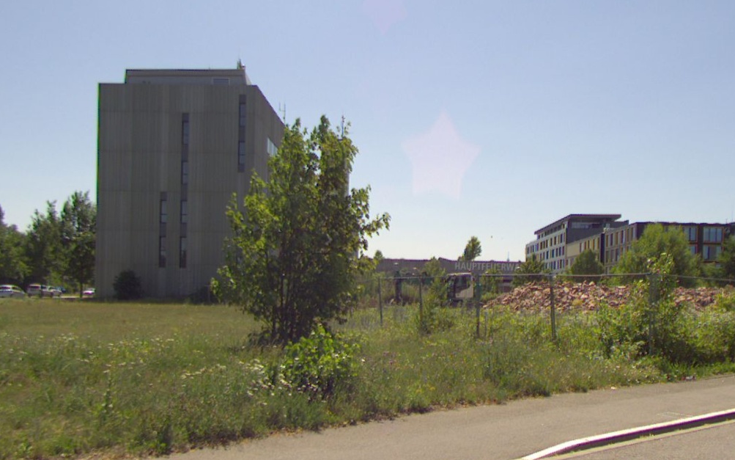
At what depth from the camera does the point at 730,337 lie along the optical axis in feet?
53.1

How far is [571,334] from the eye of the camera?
16.4 metres

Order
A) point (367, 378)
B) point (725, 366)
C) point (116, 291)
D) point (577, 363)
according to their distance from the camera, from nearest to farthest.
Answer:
1. point (367, 378)
2. point (577, 363)
3. point (725, 366)
4. point (116, 291)

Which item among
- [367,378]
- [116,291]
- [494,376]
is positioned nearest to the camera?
[367,378]

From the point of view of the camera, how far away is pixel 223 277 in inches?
627

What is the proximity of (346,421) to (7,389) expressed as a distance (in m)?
4.49

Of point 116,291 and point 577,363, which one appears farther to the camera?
point 116,291

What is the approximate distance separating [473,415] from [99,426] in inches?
172

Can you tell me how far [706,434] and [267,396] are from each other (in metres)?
5.08

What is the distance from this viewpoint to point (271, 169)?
57.4 ft

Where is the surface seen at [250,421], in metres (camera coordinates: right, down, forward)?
(-1.23, 1.93, 7.54)

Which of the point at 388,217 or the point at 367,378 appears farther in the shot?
the point at 388,217

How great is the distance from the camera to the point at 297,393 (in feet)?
27.3

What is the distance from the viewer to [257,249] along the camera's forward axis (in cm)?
1700

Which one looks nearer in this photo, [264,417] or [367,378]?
[264,417]

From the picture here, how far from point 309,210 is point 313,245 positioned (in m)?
0.82

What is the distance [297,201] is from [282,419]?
8252 millimetres

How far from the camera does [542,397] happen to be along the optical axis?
10.4 meters

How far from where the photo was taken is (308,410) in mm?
8051

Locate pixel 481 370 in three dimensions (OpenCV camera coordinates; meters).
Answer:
(1.85, 2.19, 11.60)

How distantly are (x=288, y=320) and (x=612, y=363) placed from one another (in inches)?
295

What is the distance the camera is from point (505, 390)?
10033 millimetres

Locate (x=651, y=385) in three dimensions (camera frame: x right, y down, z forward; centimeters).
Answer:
(481, 252, 1205)
